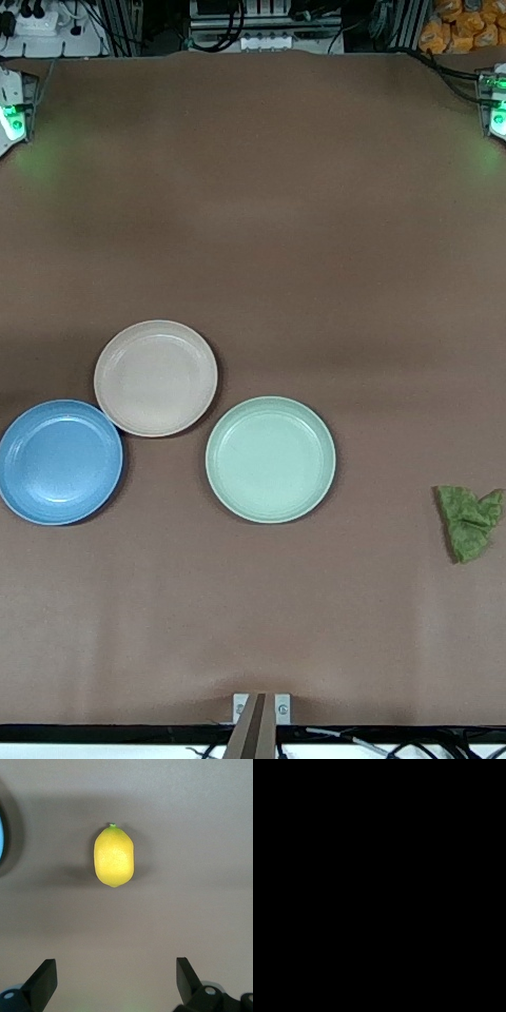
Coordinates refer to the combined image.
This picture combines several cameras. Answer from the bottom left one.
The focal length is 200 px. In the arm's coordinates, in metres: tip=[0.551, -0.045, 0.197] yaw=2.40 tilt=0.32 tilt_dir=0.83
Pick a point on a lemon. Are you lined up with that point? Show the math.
Lemon: at (114, 856)
Spot straight below the gripper: (121, 883)
Gap right in the picture ≈ -0.009 m
Gap up in the picture ≈ 0.044 m
Picture right, in the arm's axes = (cos(yaw), sin(yaw)) = (cos(2.40), sin(2.40)) = (-0.737, 0.675)
Picture up, in the arm's axes = (-sin(yaw), cos(yaw)) = (-0.675, -0.737)
Move = gap right × picture right + gap up × picture up = -0.009 × (-0.737, 0.675) + 0.044 × (-0.675, -0.737) = (-0.023, -0.039) m
Goal = tip + move = (0.551, -0.045) + (-0.023, -0.039) = (0.528, -0.084) m
Distance to move = √((-0.023)² + (-0.039)²) = 0.045 m
Lined up (within 0.02 m)? 0.045 ≥ 0.02, so no
